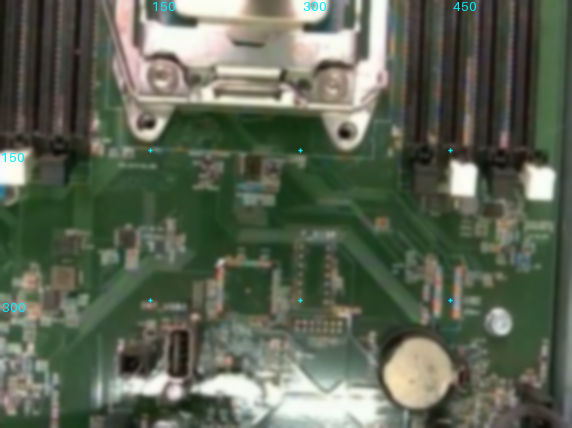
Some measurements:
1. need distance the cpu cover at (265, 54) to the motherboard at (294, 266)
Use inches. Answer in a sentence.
Measured in 3D, the distance from the cpu cover at (265, 54) to the motherboard at (294, 266) is 2.3 inches.
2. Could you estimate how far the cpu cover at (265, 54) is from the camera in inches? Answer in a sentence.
The range from the camera to the cpu cover at (265, 54) is 6.5 inches.
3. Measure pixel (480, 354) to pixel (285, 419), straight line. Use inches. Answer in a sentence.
The distance from pixel (480, 354) to pixel (285, 419) is 2.3 inches.
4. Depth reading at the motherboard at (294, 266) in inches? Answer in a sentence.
The camera sees the motherboard at (294, 266) at a depth of 6.9 inches.
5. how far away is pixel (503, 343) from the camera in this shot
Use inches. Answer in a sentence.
The z-distance from the camera to pixel (503, 343) is 6.9 inches.
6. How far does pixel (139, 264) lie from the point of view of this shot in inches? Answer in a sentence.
Along the camera's viewing axis, pixel (139, 264) is 6.9 inches out.
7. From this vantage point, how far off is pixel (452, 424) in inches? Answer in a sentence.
The distance from the camera to pixel (452, 424) is 6.9 inches.
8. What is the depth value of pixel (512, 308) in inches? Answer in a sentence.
From the viewpoint of this photo, pixel (512, 308) is 6.9 inches away.
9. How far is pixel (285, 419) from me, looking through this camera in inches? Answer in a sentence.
The distance between the camera and pixel (285, 419) comes out to 6.9 inches.
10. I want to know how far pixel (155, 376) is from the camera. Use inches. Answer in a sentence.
The picture puts pixel (155, 376) at a depth of 6.9 inches.
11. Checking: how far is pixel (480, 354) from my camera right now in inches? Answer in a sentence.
Looking through the camera, pixel (480, 354) is about 6.9 inches away.
